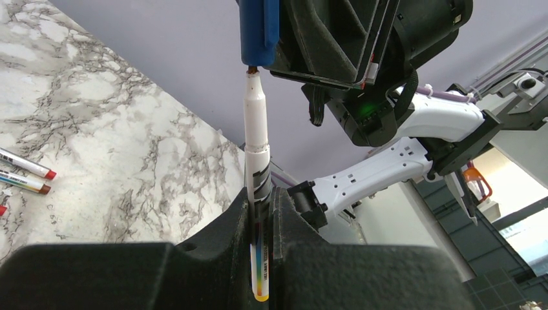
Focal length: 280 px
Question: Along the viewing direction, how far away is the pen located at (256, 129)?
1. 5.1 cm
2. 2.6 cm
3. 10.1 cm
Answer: 3

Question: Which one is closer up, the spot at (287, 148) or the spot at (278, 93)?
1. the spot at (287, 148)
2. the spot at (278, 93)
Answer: 2

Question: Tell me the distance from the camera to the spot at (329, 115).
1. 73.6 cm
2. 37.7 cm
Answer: 1

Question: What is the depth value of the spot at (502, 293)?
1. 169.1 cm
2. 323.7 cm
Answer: 1

